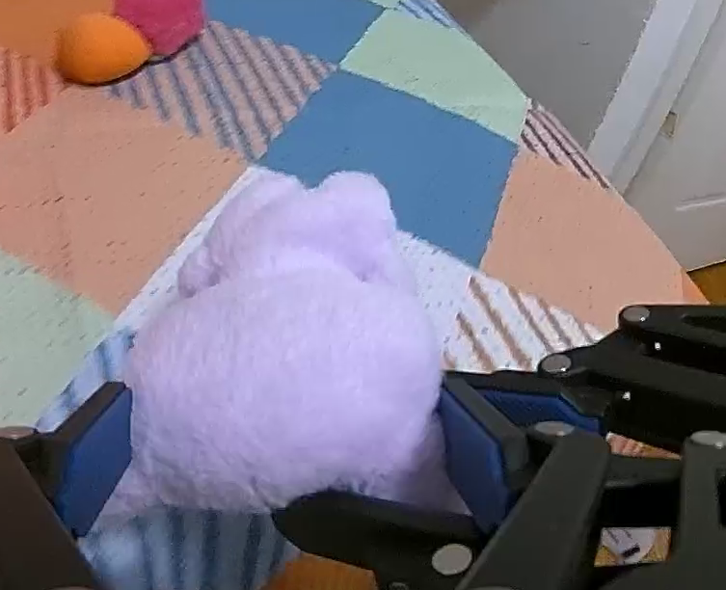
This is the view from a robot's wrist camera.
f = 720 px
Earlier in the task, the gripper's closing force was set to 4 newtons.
Input: which one is more distant the quilt at (406,119) or pixel (100,33)
Output: quilt at (406,119)
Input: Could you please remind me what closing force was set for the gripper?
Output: The closing force was set to 4 newtons.
Input: Could you estimate how far the lilac plush at (300,350) is from the camera in m? Round it. Leave out the unit.
Output: 0.15
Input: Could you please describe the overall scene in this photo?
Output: A black gripper with blue pads is positioned around a fuzzy, pale purple plush item resting on a colorful patchwork-style cloth. An orange object and a dark pink one sit near the top left. Part of a white door is visible at the right.
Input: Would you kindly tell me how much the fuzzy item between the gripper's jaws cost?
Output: Sorry, I can't tell from the photo.
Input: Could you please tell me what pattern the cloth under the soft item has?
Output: It has a patchwork pattern of plain and striped blocks in various colors.
